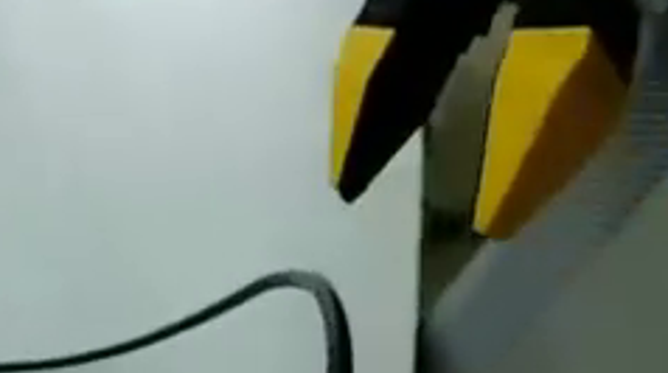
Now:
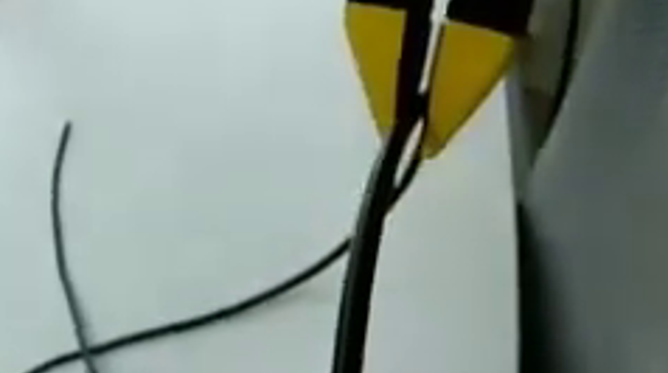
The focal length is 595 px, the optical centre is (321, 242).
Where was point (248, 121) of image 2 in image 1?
[144, 185]
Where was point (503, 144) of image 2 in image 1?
[410, 259]
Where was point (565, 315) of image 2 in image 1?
out of view
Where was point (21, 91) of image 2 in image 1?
out of view
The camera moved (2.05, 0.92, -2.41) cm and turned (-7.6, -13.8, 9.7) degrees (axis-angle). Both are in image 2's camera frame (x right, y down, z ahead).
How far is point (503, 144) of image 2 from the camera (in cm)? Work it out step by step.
Same point in image 1: (410, 259)
Lens distortion: too large to triangulate
Depth by eye: about 35.6 cm
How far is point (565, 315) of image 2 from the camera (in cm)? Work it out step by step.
Same point in image 1: out of view, so can't triangulate
Depth by eye: about 27.3 cm
